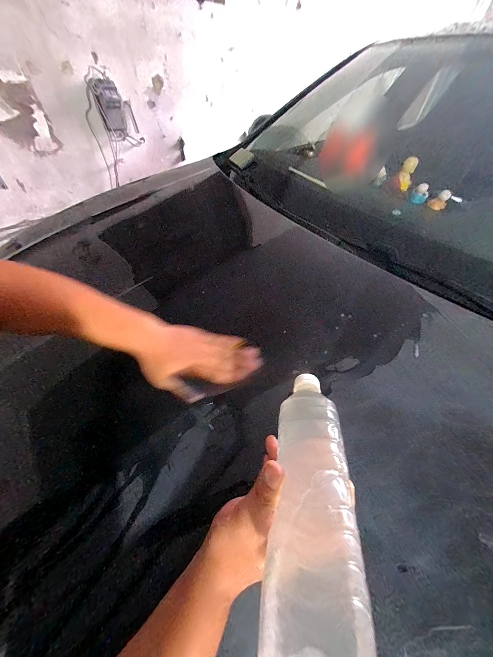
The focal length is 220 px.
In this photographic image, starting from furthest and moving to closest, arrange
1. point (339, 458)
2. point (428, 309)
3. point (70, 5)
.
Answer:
point (70, 5)
point (428, 309)
point (339, 458)

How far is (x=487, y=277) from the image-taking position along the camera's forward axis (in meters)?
0.465

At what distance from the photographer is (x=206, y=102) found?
174.0 centimetres

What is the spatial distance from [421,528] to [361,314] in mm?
284

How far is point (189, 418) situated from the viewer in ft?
1.026

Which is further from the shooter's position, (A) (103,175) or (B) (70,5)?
(A) (103,175)

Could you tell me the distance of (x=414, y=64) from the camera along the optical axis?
119.1cm

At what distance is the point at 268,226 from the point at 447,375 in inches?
23.07

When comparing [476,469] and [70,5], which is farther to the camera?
[70,5]

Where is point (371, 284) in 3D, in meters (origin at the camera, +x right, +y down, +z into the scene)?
(0.246, -0.086, 0.437)

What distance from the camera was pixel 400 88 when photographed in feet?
4.245

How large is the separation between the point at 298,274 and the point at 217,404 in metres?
0.331

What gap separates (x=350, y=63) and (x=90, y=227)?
4.320 feet

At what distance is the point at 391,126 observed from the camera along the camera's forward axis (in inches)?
60.27

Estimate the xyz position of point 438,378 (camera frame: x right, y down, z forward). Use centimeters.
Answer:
(28.1, 7.4, 32.6)

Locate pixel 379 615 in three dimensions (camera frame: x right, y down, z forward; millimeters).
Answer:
(124, 268, 208)

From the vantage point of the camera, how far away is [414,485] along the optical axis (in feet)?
0.826

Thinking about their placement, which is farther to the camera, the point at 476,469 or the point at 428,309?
the point at 428,309

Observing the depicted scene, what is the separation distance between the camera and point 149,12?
1.224m

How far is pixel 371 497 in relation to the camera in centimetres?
24.9

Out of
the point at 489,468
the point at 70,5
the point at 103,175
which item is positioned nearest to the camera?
the point at 489,468

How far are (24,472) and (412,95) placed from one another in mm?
2280

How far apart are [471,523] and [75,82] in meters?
2.192
